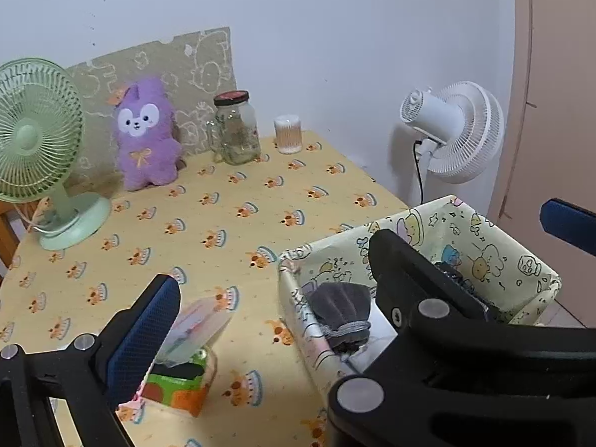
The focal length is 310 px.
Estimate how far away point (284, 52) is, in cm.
67.1
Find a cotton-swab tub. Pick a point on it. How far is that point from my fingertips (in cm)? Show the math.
Where the fingertips would meet: pixel (302, 270), depth: about 13.1 cm
Cotton-swab tub: pixel (287, 133), depth: about 63.1 cm
Ahead = object depth - fingertip depth = 63.1 - 13.1 = 50.0 cm
Right of the fingertips: about -3.0 cm
Down from the fingertips: about -15.2 cm
Straight-line distance = sqrt(ahead^2 + right^2 + down^2) = sqrt(50.0^2 + (-3.0)^2 + (-15.2)^2) = 52.3 cm
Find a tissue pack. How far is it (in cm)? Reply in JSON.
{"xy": [184, 366], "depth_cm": 22.9}
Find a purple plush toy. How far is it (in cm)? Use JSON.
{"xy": [145, 136], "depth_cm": 53.4}
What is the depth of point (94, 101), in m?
0.54
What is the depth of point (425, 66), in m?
0.84
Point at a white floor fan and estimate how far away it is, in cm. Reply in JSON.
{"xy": [459, 136], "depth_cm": 71.1}
